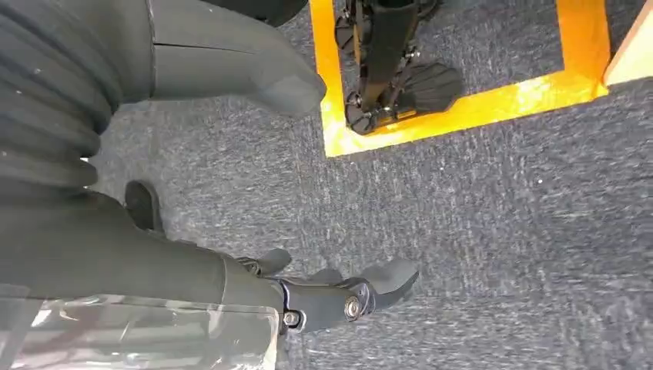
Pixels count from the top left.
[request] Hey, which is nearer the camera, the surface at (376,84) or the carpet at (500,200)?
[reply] That would be the surface at (376,84).
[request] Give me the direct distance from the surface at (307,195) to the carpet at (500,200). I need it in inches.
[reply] They're about 14.6 in apart.
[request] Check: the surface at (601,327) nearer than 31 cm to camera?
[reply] No.
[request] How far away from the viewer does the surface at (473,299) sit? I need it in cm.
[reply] Approximately 56.7 cm.
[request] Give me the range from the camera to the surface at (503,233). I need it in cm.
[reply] Approximately 54.1 cm.
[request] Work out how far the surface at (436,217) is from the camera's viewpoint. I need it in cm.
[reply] It's about 59.0 cm away.
